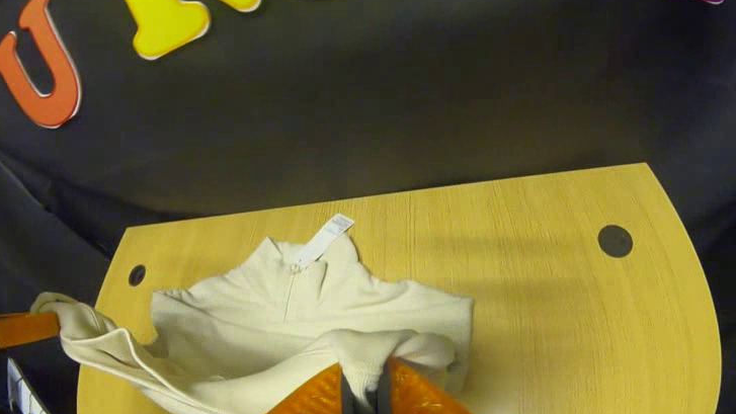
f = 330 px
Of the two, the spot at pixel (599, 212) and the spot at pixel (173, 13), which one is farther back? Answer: the spot at pixel (599, 212)
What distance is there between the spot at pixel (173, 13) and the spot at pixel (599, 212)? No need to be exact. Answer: 0.64 m
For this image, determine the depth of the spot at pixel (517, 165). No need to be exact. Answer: 0.46 m
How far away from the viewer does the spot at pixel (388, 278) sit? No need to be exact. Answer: 0.43 m
